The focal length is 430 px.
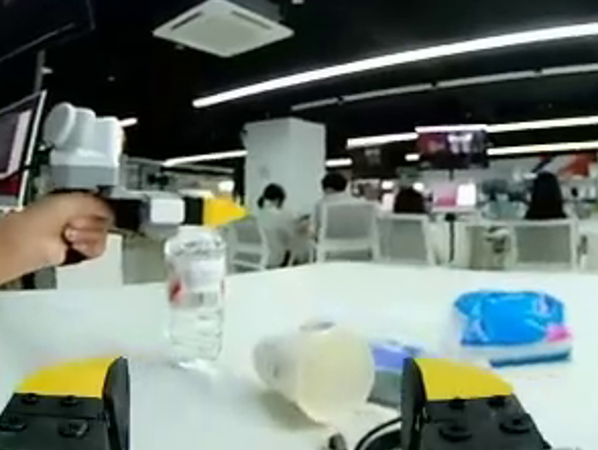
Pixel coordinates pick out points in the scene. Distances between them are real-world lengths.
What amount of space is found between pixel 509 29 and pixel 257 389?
4798 mm

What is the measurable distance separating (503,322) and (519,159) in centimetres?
579.4

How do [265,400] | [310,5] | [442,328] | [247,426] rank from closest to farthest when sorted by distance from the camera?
1. [247,426]
2. [265,400]
3. [442,328]
4. [310,5]

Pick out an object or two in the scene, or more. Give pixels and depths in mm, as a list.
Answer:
- blue packet (509, 320): 418 mm
- pale cup (314, 365): 313 mm

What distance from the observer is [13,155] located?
80.0 centimetres

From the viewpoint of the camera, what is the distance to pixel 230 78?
5.285m

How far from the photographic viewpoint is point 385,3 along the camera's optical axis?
11.989ft

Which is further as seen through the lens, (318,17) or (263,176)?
(263,176)

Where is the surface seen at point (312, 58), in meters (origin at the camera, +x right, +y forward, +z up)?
(0.184, 4.892, 1.978)

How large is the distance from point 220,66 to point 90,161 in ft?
16.761

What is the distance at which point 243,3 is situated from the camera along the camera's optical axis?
3387 mm

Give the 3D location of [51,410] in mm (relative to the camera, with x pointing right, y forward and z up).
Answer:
(-52, 77, -42)

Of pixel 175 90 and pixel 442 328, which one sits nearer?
pixel 442 328

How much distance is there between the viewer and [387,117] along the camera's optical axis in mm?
5617

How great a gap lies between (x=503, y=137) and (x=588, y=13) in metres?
2.233

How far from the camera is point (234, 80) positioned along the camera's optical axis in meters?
5.293

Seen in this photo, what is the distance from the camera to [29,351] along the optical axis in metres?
0.387

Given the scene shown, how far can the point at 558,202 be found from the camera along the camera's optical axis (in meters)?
2.543
